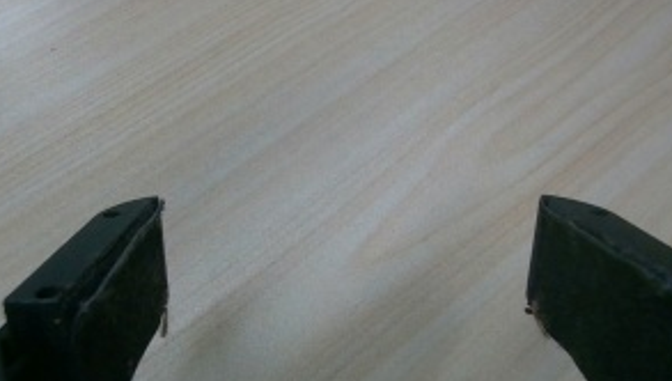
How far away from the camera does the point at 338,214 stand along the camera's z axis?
0.13 metres

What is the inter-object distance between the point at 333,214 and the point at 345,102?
3.8 centimetres

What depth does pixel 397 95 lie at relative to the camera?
15.5cm

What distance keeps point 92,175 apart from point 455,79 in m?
0.11

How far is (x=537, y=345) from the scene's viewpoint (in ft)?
0.40

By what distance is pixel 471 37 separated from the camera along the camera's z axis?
0.552ft

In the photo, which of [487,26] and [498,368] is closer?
[498,368]

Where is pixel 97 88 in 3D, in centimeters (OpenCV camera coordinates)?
(-7.4, -3.1, 14.9)

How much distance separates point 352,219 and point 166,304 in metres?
0.05

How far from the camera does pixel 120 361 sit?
0.07 m

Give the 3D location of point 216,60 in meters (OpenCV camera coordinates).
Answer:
(-0.038, -0.041, 0.157)

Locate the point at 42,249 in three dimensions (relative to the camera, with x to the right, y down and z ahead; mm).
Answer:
(-76, 15, 124)

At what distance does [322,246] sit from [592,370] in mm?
67

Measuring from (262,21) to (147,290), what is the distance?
4.37 inches

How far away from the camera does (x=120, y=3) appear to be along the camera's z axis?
167 millimetres

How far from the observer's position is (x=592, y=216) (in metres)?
0.09

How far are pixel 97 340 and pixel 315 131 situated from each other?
92 millimetres

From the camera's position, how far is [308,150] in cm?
14.3

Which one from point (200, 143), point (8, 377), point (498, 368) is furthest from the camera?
point (200, 143)

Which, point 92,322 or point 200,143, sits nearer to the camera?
point 92,322

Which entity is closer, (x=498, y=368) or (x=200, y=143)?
(x=498, y=368)

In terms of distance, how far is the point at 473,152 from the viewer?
0.481ft

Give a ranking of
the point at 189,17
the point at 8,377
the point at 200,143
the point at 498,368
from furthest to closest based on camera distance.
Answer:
the point at 189,17, the point at 200,143, the point at 498,368, the point at 8,377
